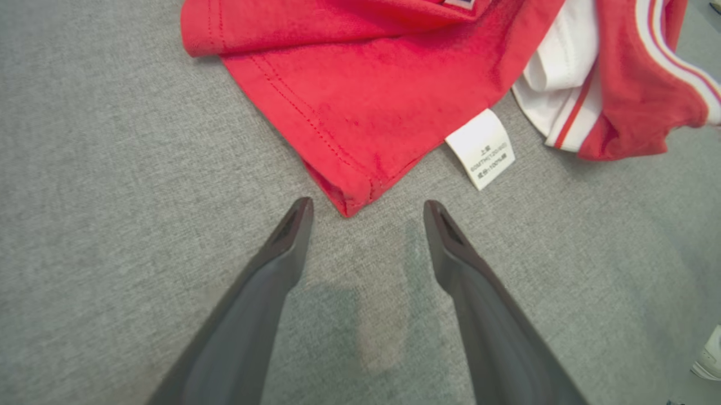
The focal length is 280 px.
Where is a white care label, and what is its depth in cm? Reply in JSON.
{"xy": [479, 142], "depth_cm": 12.6}
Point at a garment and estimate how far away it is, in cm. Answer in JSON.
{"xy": [401, 65], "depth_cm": 13.6}
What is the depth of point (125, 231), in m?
0.098
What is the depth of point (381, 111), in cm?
12.8
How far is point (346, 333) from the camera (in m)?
0.102
